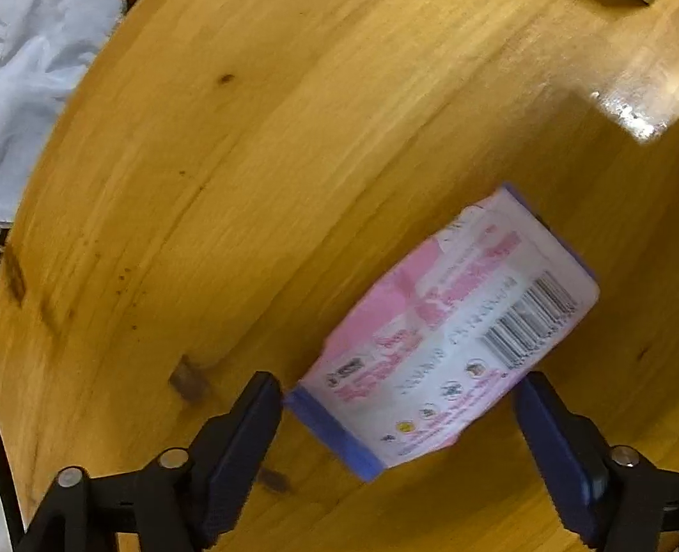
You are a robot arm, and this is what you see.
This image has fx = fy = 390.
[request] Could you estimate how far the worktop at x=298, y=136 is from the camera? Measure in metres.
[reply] 0.124 m
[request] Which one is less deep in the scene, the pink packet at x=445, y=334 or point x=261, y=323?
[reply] The pink packet at x=445, y=334
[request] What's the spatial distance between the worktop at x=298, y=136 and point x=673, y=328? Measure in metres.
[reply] 0.144 m
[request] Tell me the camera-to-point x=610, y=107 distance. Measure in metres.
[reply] 0.098 m
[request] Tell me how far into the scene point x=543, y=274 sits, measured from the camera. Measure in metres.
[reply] 0.091 m
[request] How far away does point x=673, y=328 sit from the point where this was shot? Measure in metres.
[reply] 0.096 m
